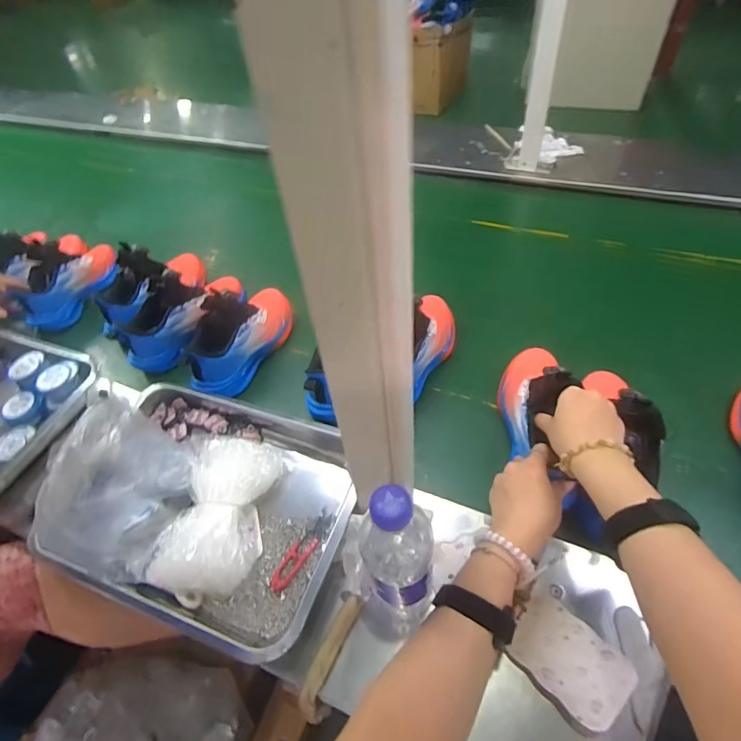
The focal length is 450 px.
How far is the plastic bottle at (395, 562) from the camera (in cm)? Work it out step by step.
Endpoints: (395, 485), (395, 639)
Actual size: about 13.7 cm
Size in pixels = 639 - 485 = 154 px
Depth = focal length * actual size / size in pixels = 450 * 13.7 / 154 = 40.0 cm
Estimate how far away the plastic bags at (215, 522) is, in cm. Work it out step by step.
Endpoints: (255, 441), (186, 607)
Actual size: about 20.8 cm
Size in pixels = sqrt((255 - 186)^2 + (607 - 441)^2) = 180 px
Depth = focal length * actual size / size in pixels = 450 * 20.8 / 180 = 52.0 cm
